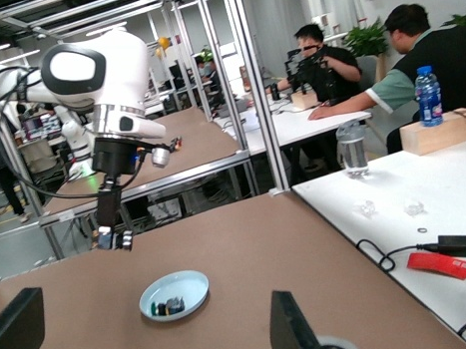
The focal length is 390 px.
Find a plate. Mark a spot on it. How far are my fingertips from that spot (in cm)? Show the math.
Where the fingertips would meet: at (161, 298), depth ≈ 16.4 cm
Plate: at (188, 285), depth ≈ 101.9 cm
Ahead = object depth - fingertip depth = 101.9 - 16.4 = 85.5 cm
Right of the fingertips ≈ 1.4 cm
Down from the fingertips ≈ 27.7 cm
Distance = √(ahead² + right² + down²) = √(85.5² + 1.4² + 27.7²) = 89.9 cm
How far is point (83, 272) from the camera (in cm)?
129.1
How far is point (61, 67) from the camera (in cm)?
59.8
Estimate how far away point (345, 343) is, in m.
0.69
